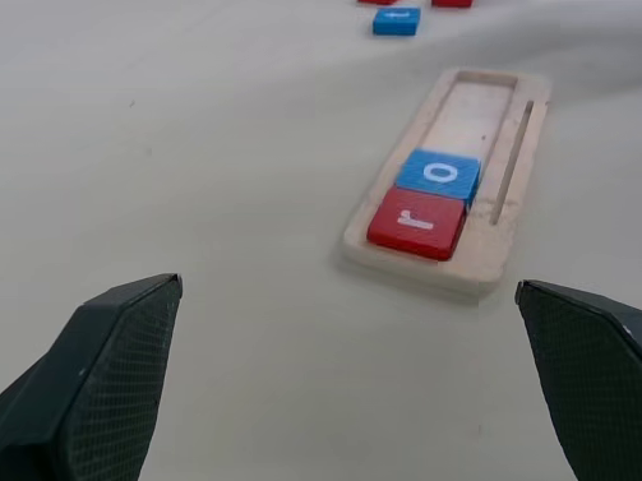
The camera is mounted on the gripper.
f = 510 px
distance from camera to the spot at pixel x=613, y=439:
69 mm
the spot at pixel x=476, y=86 camera distance:
265 mm
the spot at pixel x=624, y=387 to the spot at pixel x=476, y=86 dist:
225 mm
greater camera distance (the spot at pixel x=396, y=318, the spot at pixel x=83, y=318):
The spot at pixel x=396, y=318
the spot at pixel x=83, y=318 to the spot at pixel x=396, y=318 dist:
104 mm
the spot at pixel x=434, y=209 distance from the spot at pixel x=420, y=1:
262 mm
